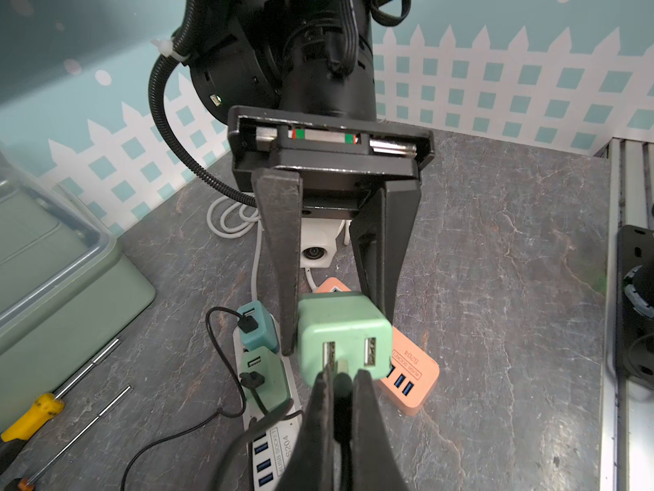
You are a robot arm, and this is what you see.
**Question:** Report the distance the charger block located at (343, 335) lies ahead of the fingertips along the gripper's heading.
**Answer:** 2.5 centimeters

